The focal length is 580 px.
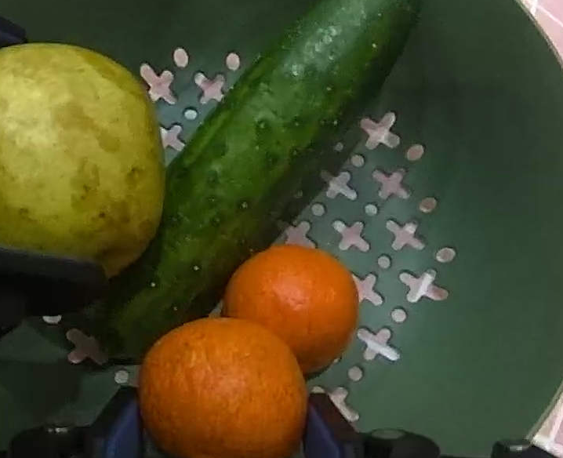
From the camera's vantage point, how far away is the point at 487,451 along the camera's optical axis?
130mm

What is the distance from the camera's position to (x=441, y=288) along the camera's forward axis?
20.9 centimetres

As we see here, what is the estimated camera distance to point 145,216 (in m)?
0.14

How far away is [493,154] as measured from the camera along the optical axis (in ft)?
0.63

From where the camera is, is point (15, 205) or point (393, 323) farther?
point (393, 323)

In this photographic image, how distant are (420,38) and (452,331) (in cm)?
10.1

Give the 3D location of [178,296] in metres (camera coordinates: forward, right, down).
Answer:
(0.178, -0.032, 0.021)

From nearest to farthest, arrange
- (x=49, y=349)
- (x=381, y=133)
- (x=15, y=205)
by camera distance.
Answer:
(x=15, y=205) < (x=49, y=349) < (x=381, y=133)

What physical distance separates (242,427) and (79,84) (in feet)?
0.29

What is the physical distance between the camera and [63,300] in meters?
0.12

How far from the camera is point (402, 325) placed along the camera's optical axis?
0.21 metres

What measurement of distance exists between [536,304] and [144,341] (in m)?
0.12

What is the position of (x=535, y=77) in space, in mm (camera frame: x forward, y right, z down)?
(167, 79, -48)

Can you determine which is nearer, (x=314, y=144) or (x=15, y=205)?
(x=15, y=205)

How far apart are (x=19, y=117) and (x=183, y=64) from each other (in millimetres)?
115

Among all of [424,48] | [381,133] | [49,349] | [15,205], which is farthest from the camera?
[381,133]

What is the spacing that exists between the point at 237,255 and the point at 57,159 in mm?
75

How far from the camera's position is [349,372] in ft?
0.67

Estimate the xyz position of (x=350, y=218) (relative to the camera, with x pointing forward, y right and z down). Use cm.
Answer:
(22.3, 2.6, -0.4)

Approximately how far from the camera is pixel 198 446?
0.12 meters

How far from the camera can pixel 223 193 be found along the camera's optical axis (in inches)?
6.86

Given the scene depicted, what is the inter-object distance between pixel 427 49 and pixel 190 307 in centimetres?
12.0
